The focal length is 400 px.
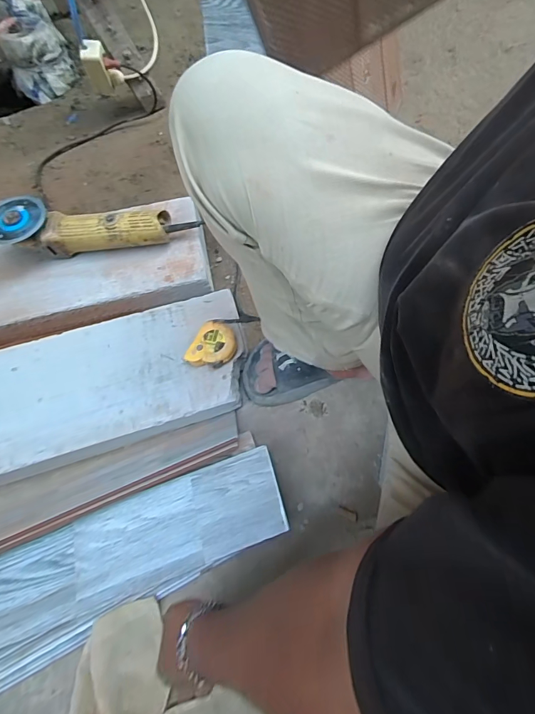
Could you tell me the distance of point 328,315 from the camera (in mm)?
420

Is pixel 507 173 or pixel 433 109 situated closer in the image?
pixel 507 173

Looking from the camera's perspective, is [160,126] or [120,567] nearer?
[120,567]

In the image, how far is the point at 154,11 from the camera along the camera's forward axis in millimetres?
1123

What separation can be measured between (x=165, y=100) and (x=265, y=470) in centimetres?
94.4

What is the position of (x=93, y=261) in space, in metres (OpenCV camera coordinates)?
(-0.317, -0.183, 0.758)

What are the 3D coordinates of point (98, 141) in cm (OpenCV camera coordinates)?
(-41.9, -54.1, 97.2)

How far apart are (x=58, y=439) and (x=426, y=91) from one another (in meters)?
1.15

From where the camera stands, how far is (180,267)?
0.74 m

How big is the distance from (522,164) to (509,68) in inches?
45.63

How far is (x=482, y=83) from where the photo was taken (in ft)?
3.04

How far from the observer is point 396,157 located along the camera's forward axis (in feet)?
1.14

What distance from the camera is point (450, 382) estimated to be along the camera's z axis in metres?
0.21

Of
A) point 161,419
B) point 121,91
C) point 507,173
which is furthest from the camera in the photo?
point 121,91

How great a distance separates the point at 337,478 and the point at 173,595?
28.2 cm

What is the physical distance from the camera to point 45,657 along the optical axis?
641mm

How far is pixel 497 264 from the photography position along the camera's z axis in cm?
18.4

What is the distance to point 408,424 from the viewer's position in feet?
1.03

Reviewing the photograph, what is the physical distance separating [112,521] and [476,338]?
58.6 cm

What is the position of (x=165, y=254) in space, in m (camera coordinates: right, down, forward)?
(-0.187, -0.198, 0.752)

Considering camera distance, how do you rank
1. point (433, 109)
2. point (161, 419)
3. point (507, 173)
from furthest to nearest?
point (433, 109)
point (161, 419)
point (507, 173)

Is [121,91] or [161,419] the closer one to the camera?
[161,419]

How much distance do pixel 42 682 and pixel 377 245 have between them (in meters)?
0.73
